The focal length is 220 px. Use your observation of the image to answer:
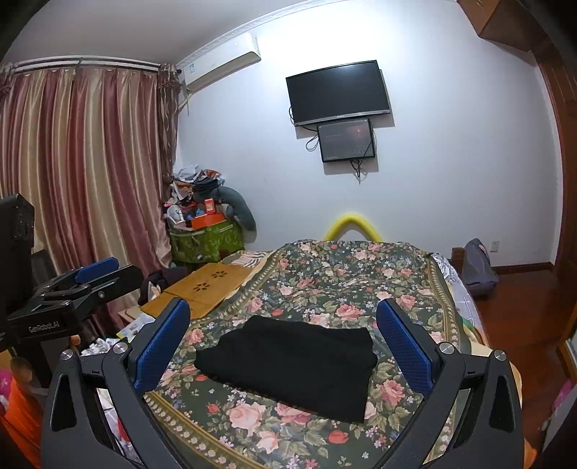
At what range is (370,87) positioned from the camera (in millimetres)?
1214

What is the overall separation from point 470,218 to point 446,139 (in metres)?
0.617

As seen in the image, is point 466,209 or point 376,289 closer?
point 376,289

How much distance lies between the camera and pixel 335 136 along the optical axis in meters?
1.439

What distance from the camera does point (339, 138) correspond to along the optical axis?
1435mm

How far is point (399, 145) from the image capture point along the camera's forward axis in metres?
1.340

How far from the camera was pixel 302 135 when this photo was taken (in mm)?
1623

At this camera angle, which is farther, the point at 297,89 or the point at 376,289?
the point at 297,89

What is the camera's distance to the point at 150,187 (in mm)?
1804

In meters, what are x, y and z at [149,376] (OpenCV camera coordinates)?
(-0.054, 0.056, 0.066)

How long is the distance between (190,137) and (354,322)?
92.72 inches

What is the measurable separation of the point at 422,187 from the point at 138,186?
2347 mm

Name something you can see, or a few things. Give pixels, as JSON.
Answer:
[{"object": "curtains", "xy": [72, 180]}, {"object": "backpack", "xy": [478, 266]}]

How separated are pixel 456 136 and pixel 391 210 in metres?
0.797

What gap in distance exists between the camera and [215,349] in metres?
0.397

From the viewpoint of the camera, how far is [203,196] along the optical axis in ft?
5.990

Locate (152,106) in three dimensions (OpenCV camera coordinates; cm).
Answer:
(-133.7, -137.8, 171.5)

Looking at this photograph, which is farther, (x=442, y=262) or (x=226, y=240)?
(x=226, y=240)
